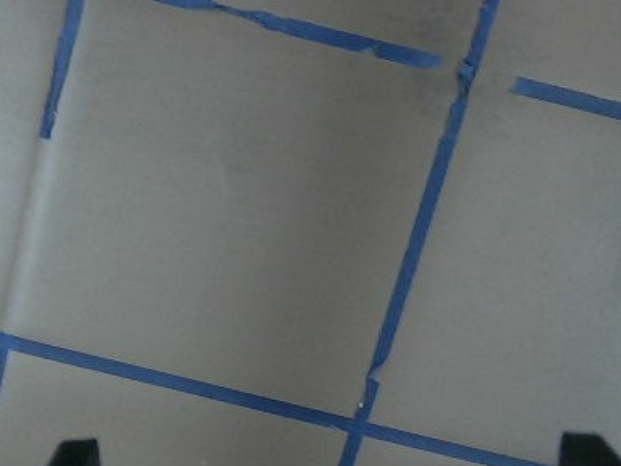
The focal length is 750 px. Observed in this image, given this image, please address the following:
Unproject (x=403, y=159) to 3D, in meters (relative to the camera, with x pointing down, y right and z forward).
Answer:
(-0.046, 0.057, 0.467)

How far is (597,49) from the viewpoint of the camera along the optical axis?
45.2 centimetres

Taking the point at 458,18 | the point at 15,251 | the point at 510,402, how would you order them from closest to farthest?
the point at 458,18, the point at 15,251, the point at 510,402

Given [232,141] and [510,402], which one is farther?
[510,402]

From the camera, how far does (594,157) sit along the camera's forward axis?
18.47 inches

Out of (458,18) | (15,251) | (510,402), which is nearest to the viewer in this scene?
(458,18)

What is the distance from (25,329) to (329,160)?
22.8 centimetres

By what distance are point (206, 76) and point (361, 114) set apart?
0.320 feet

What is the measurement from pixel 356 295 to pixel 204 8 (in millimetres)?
203

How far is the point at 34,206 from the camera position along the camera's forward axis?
0.47 metres

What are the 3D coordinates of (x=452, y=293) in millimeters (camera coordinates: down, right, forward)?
(38, 90, 490)

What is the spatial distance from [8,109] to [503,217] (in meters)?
0.32

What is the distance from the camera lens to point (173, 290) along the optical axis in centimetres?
48.5

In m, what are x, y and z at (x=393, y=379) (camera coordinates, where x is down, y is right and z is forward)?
(0.096, 0.054, 0.505)

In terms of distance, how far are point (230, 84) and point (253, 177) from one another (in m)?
0.06

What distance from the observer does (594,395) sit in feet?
1.68

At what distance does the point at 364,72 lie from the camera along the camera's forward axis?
452mm

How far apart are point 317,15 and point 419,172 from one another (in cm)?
11.5

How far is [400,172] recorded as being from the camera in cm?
46.9

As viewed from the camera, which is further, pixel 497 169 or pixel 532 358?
pixel 532 358

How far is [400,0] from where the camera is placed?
1.450 ft

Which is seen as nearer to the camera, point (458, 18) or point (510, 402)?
point (458, 18)

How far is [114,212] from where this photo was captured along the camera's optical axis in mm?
471
